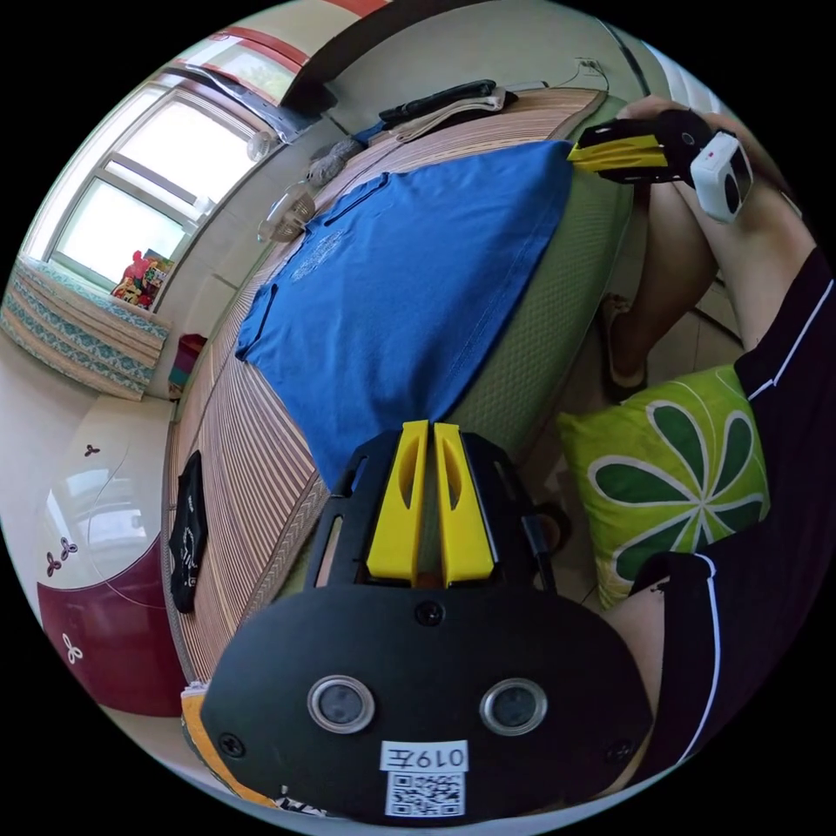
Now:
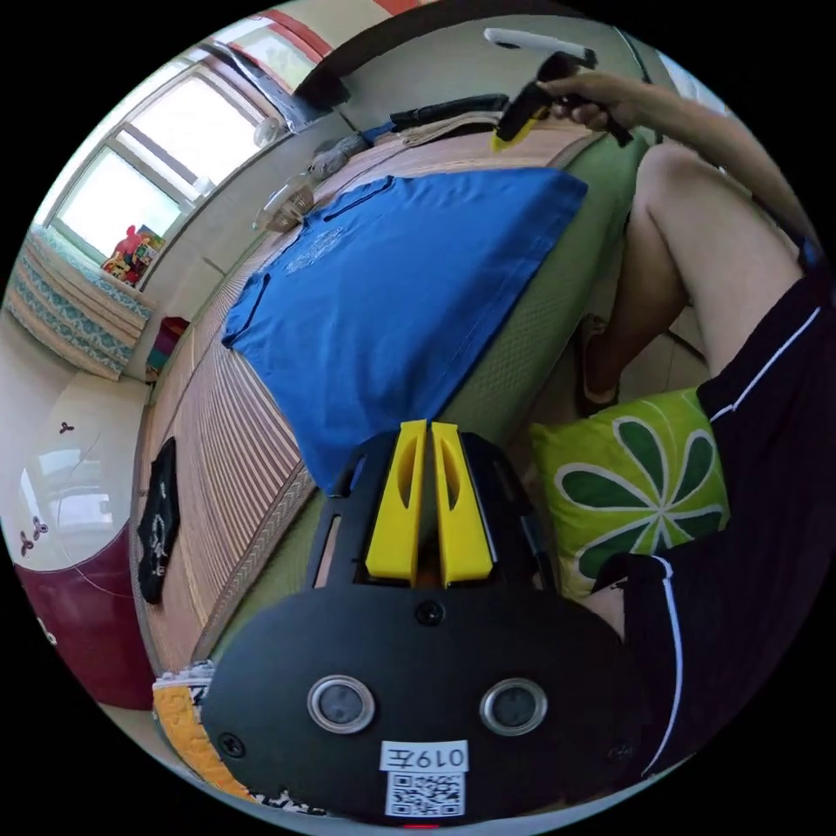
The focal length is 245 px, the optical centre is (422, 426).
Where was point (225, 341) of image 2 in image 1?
[238, 354]
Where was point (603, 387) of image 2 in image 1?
[630, 369]
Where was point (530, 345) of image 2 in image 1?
[549, 328]
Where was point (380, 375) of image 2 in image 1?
[388, 376]
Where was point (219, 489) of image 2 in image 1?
[240, 500]
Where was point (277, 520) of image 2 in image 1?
[295, 531]
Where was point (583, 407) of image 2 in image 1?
[611, 392]
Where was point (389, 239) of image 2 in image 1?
[390, 234]
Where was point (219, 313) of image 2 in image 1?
[233, 328]
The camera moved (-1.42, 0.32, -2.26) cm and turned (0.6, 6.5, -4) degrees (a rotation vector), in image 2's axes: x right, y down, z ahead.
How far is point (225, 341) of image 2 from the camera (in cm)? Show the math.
In image 1: (238, 354)
Lens distortion: too large to triangulate
Estimated depth ≈ 50.5 cm
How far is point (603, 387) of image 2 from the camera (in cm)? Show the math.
In image 1: (630, 369)
Lens distortion: too large to triangulate
Estimated depth ≈ 64.3 cm
